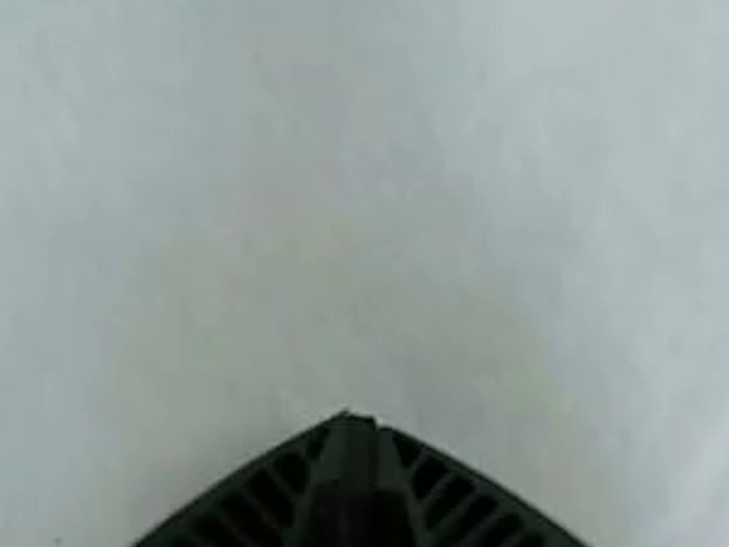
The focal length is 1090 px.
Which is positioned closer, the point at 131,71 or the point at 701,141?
the point at 701,141

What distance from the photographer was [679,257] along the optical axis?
13.6cm

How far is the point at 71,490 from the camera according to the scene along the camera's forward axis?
0.167 m

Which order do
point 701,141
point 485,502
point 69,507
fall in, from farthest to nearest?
point 69,507 > point 701,141 > point 485,502

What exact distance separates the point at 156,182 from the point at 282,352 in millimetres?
34

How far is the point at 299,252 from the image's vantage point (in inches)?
6.20

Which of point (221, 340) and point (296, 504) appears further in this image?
point (221, 340)

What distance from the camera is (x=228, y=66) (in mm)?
166

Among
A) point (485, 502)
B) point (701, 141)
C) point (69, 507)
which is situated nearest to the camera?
point (485, 502)

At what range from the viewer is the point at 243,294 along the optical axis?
0.160m

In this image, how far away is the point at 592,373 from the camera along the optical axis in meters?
0.139

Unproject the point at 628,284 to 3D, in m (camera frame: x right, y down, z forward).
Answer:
(0.034, 0.001, 0.138)

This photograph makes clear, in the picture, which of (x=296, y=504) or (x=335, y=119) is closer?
(x=296, y=504)

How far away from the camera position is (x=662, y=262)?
0.137 metres

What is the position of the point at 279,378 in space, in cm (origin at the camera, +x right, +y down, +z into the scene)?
(-1.2, 1.5, 15.6)

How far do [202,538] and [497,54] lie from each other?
0.078 m

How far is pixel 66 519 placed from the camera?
0.167 metres

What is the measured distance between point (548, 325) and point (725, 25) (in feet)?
0.146

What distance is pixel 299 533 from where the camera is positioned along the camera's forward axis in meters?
0.108

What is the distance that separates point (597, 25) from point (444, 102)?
2.3 cm

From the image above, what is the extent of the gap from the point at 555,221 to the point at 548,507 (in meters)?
0.037

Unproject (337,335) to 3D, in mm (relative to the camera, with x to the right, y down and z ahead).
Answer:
(-4, 9, 153)

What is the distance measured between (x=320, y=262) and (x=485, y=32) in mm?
39
